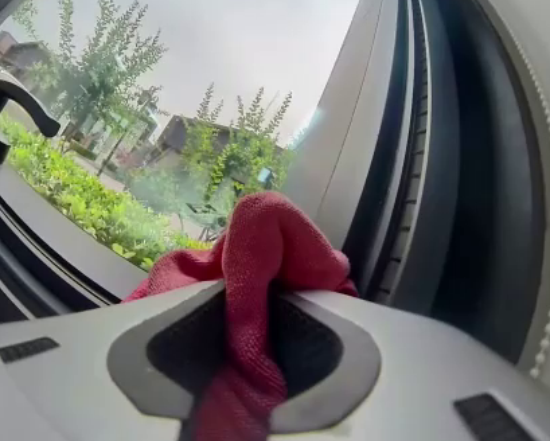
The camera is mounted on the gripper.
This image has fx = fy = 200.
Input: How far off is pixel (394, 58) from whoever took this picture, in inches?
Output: 5.1
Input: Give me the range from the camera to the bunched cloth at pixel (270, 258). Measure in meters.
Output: 0.099
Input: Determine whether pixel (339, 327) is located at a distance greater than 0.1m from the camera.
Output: No
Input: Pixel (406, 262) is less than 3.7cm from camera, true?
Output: No
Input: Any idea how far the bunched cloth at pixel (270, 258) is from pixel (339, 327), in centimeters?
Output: 4.4
